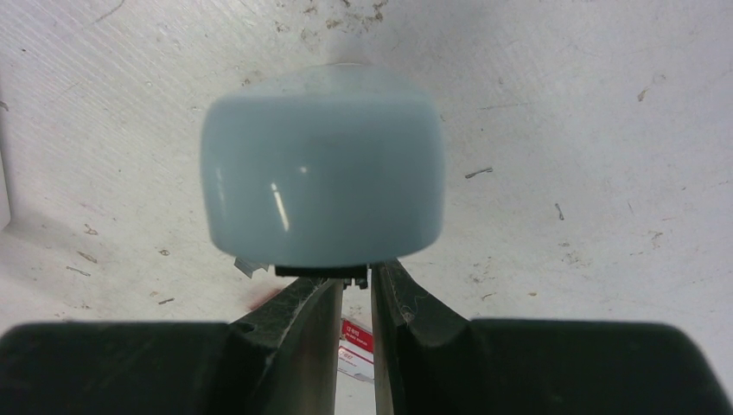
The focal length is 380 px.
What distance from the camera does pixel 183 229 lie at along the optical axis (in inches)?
7.72

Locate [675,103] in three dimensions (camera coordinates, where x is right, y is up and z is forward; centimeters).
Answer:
(12.7, 4.2, 15.1)

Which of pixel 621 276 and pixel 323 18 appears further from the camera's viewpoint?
pixel 621 276

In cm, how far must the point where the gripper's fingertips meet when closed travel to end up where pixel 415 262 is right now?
7.5

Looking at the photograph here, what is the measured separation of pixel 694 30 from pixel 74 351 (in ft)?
0.62

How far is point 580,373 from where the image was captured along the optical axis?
0.100ft

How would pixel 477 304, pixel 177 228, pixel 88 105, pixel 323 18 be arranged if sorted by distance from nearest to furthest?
pixel 323 18, pixel 88 105, pixel 177 228, pixel 477 304

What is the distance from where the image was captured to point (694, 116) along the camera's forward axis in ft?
0.51

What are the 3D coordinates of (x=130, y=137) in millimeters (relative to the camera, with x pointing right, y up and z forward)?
(-100, 30, 159)

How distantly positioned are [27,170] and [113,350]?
0.640ft

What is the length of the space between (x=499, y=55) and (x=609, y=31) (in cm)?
3.9

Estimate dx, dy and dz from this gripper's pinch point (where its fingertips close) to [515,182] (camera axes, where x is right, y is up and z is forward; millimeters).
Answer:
(75, 30, 28)

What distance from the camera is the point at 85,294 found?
0.23 metres

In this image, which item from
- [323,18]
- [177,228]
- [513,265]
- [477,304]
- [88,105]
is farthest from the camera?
[477,304]

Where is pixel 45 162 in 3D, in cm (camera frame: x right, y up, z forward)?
(-14.4, 2.0, 16.8)

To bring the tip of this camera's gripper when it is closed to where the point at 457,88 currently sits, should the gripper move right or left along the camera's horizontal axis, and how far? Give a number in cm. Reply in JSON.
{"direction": "right", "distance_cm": 4.0}

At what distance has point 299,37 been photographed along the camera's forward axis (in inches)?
5.24

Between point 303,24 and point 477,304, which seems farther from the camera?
point 477,304

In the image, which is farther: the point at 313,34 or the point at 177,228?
the point at 177,228

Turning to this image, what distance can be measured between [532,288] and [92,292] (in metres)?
0.28

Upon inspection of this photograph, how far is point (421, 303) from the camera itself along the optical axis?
87mm

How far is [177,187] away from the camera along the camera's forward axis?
177mm

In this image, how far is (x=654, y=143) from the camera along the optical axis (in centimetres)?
16.3

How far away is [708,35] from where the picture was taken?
133mm

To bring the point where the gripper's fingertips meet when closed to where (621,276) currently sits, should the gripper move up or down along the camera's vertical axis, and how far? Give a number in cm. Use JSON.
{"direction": "down", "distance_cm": 2.4}

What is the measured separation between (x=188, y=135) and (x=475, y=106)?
0.394 ft
